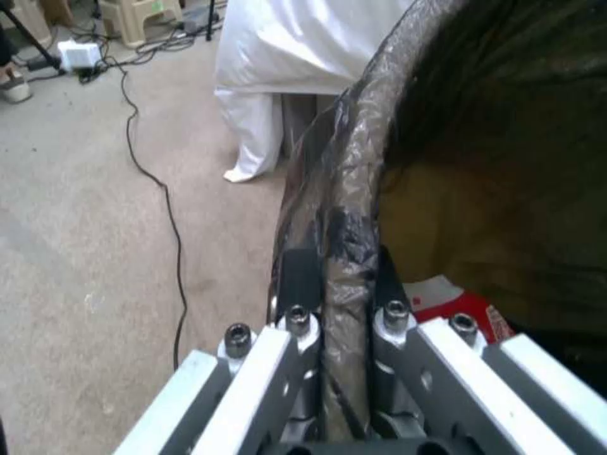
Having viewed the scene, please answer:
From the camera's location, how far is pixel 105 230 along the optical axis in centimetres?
81.4

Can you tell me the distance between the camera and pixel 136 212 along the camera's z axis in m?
0.855

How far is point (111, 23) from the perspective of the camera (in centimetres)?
172.8

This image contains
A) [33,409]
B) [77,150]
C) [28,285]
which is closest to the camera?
[33,409]

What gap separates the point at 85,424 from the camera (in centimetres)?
52.6

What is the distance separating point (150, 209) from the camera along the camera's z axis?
860 mm

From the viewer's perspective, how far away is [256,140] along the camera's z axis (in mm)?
850

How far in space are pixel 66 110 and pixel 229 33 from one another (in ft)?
3.058

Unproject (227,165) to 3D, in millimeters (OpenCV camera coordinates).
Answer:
(-232, -151, 967)

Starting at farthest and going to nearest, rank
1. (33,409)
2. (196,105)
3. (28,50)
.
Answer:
1. (28,50)
2. (196,105)
3. (33,409)

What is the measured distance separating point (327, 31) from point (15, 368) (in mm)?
807

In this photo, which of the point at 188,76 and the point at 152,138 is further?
the point at 188,76

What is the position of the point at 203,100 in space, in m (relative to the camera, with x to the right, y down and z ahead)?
(-0.403, -0.397, 1.256)

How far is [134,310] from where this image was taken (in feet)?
2.168

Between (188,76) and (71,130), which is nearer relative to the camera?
(71,130)

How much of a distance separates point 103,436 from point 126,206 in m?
0.503

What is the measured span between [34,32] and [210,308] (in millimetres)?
1950

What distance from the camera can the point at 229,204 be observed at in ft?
2.808

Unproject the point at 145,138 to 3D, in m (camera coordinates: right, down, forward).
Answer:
(-0.559, -0.247, 1.096)

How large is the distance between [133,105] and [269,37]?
32.95 inches

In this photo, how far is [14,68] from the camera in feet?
4.313

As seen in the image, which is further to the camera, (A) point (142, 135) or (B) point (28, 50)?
(B) point (28, 50)

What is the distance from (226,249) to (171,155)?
0.423 metres
